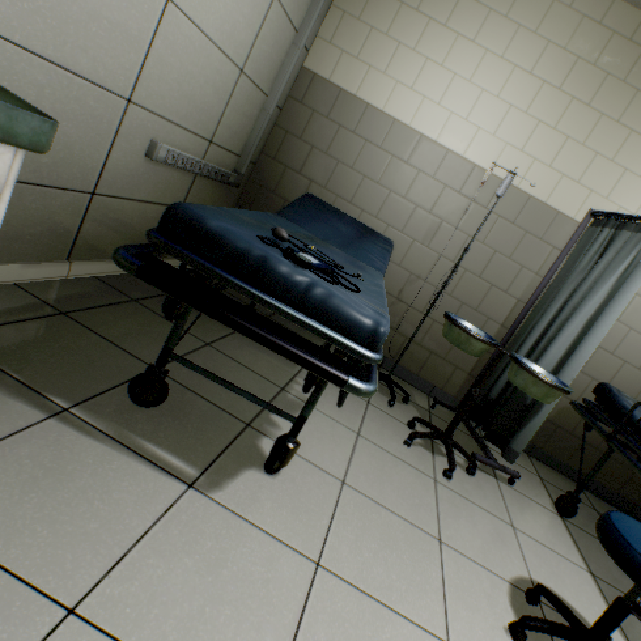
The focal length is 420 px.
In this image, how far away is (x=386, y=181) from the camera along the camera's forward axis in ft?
11.2

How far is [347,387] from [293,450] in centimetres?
61

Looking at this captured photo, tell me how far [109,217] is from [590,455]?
402cm

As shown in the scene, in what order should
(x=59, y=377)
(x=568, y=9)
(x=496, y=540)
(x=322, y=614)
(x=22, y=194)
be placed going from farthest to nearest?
(x=568, y=9)
(x=496, y=540)
(x=22, y=194)
(x=59, y=377)
(x=322, y=614)

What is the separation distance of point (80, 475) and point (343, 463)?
1.11 metres

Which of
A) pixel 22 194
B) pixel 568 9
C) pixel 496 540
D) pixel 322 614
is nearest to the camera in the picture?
pixel 322 614

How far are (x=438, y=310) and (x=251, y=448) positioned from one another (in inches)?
88.1

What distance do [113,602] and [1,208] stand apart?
93cm

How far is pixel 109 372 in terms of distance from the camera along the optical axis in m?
1.81

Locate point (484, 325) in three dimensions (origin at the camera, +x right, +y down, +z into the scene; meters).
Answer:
(1.40, 0.04, 3.44)

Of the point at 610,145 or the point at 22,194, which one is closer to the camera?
the point at 22,194

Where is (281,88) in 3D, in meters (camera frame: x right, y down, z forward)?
(-0.28, -1.77, 3.23)

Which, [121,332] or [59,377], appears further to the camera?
[121,332]

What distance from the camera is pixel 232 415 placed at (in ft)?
6.39

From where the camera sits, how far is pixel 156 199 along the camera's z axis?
271cm

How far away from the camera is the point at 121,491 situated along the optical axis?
1318mm

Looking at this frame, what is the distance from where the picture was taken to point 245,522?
56.0 inches

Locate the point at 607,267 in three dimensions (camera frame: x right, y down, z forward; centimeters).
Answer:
(182, -34, 249)

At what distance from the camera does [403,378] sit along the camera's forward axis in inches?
144

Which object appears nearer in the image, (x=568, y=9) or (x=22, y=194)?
(x=22, y=194)

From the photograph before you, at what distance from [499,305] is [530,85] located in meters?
1.70

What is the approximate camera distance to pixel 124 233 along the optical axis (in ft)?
8.60

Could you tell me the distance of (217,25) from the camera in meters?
2.34
